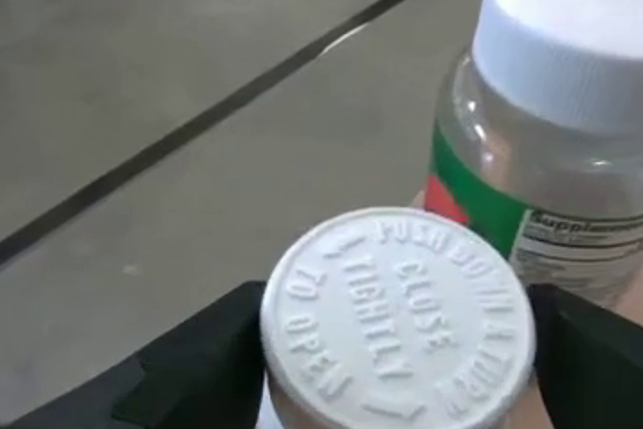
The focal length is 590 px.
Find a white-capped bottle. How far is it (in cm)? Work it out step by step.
Location: (395, 325)
Opposite edges: (267, 365), (532, 365)
Span in the image = 532 - 267 = 265 px
Physical span ≈ 3.8 cm
Depth = focal length · physical span / span in the image = 590 · 3.8 / 265 = 8.5 cm
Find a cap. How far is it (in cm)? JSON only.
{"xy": [395, 415], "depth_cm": 7.8}
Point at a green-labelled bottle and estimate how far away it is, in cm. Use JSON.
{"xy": [586, 110], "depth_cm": 10.9}
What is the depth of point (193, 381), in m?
0.069
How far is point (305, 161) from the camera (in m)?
1.627
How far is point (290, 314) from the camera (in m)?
0.088
